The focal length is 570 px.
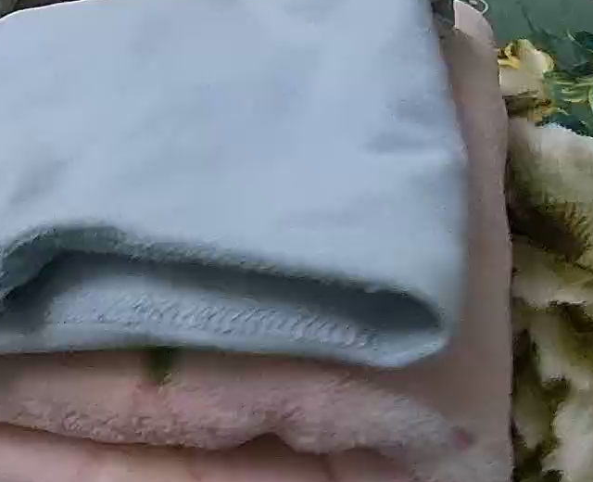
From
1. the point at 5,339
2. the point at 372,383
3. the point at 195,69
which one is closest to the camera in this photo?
the point at 372,383

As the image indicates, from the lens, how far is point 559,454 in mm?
145

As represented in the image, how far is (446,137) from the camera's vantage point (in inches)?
4.60

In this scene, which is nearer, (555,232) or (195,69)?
(195,69)

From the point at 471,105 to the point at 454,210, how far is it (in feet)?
0.241

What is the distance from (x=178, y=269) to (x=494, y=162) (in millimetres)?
96

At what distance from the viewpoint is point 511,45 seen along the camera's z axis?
0.328 m

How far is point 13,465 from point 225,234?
0.342 feet

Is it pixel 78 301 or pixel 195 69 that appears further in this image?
pixel 195 69

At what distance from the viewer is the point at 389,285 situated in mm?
88

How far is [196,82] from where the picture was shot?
15.4cm

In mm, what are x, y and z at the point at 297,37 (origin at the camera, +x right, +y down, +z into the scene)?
(2, -60, 161)

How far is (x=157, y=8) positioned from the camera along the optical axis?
192 mm

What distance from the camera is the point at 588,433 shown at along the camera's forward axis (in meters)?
0.148

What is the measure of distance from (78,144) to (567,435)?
0.529 ft

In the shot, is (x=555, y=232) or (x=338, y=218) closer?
(x=338, y=218)

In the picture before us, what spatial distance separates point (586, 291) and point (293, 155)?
0.125m

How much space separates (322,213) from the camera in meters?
0.103

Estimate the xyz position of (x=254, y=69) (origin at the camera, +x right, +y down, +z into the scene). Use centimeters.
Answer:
(-1.0, -4.8, 15.3)

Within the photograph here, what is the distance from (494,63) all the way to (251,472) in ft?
0.573

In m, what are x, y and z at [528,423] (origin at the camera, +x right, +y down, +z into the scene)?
(0.071, 0.050, 0.155)

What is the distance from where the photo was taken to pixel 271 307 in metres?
0.100

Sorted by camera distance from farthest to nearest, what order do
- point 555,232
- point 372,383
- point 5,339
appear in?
point 555,232
point 5,339
point 372,383
